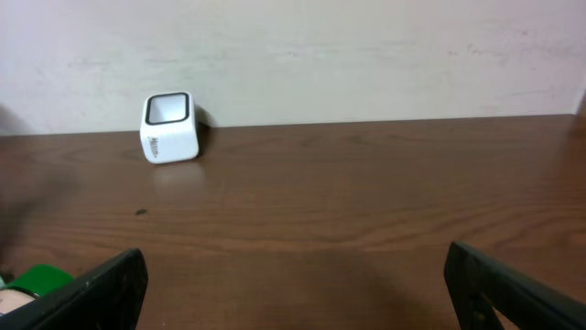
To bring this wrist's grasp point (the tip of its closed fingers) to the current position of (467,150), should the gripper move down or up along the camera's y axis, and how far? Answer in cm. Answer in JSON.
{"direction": "up", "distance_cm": 5.6}

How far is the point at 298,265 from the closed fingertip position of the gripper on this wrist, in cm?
21.9

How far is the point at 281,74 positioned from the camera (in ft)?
1.82

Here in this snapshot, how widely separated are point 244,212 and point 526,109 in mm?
580

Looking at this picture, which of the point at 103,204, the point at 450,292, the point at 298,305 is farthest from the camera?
the point at 103,204

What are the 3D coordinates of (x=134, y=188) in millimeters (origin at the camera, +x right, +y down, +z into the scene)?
(-232, 36, 439)

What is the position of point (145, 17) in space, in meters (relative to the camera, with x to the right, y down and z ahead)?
(-0.252, -0.253, 0.511)

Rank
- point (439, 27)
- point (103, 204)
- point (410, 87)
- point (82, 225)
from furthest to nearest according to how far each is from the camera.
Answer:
point (410, 87) → point (439, 27) → point (103, 204) → point (82, 225)

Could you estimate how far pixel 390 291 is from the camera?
271 mm

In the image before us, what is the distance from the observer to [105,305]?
0.07 meters

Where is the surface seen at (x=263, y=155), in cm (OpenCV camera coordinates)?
(-4.6, -1.4, 50.3)

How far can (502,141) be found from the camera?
501mm

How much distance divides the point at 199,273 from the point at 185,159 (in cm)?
24.2

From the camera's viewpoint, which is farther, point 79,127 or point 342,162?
point 79,127

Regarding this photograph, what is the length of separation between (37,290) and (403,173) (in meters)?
0.42

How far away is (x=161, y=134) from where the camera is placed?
46.3 cm

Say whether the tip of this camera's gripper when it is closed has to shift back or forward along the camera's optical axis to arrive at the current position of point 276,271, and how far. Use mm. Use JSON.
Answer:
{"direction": "forward", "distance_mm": 202}

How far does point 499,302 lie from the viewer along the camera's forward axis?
0.238 ft

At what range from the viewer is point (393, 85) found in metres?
0.56

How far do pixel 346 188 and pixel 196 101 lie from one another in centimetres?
35.5

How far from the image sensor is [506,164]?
1.442ft

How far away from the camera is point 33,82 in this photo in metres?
0.58

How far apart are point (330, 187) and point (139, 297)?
33.8 centimetres

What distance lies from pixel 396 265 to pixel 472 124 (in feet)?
1.32

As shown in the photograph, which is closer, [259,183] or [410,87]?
[259,183]

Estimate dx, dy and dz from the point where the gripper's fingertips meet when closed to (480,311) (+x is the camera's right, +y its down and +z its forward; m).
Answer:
(0.053, 0.006, -0.013)

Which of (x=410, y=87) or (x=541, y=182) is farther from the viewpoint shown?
(x=410, y=87)
